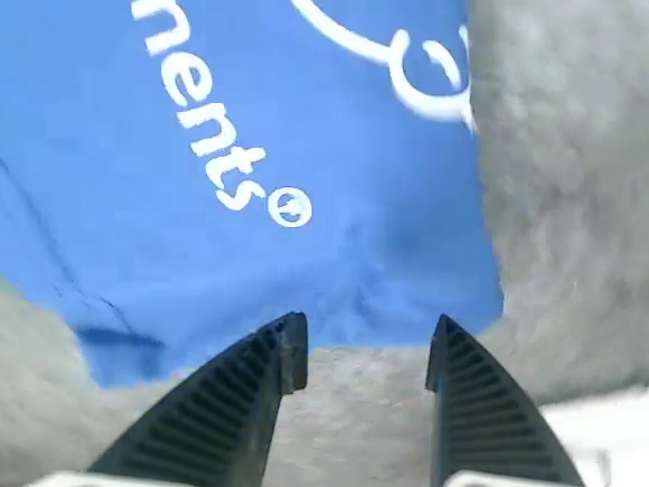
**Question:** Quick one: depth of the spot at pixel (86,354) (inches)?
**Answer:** 8.6 inches

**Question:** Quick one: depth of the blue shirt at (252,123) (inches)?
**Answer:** 6.7 inches

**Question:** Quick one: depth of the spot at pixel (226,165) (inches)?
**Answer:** 7.0 inches

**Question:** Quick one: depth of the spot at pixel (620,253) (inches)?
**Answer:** 7.3 inches

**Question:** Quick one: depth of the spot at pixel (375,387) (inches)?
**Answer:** 8.8 inches

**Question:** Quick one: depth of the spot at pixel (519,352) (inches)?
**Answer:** 8.2 inches

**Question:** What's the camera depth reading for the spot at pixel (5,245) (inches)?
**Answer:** 7.9 inches

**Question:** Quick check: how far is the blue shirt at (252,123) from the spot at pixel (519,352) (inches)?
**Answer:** 5.6 inches

